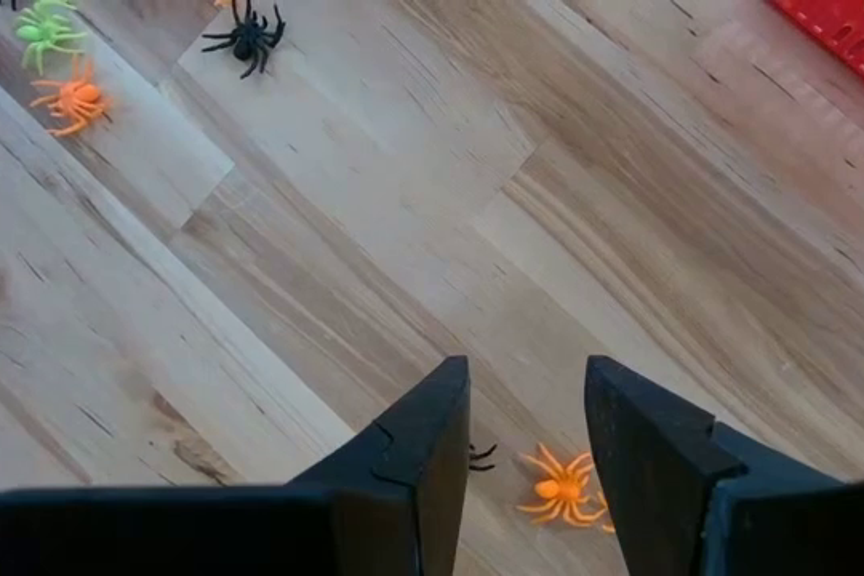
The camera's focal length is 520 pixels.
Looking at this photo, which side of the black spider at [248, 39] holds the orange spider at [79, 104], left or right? left
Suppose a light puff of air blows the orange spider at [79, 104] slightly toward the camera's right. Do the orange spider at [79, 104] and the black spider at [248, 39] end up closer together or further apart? closer together
